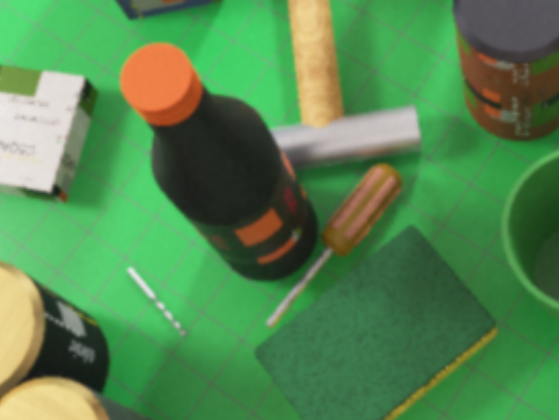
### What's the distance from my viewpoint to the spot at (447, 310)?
roughly 0.665 m

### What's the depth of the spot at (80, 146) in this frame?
roughly 0.761 m

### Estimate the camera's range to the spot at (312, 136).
roughly 0.709 m

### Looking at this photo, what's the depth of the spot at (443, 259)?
roughly 0.700 m

